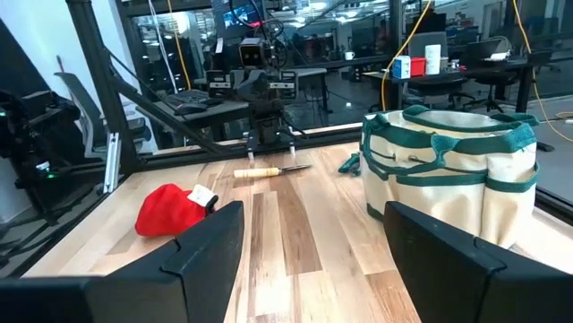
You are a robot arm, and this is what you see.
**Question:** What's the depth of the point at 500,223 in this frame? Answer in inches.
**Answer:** 11.5 in

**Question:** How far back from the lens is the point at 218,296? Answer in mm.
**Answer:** 77 mm

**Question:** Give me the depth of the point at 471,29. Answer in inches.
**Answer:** 145.1 in

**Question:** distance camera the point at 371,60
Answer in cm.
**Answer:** 383.8 cm

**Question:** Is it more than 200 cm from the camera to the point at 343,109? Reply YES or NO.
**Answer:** YES

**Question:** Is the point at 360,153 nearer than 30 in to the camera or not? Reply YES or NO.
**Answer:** YES

